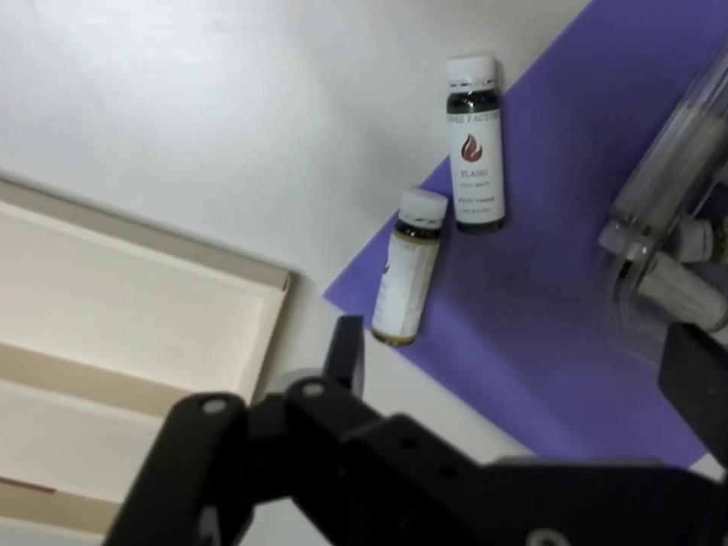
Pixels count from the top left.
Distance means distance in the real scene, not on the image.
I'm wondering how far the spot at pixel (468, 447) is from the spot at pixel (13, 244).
26.9 centimetres
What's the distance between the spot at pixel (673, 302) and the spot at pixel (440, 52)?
16.3 centimetres
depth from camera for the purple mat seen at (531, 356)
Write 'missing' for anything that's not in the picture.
31.5 centimetres
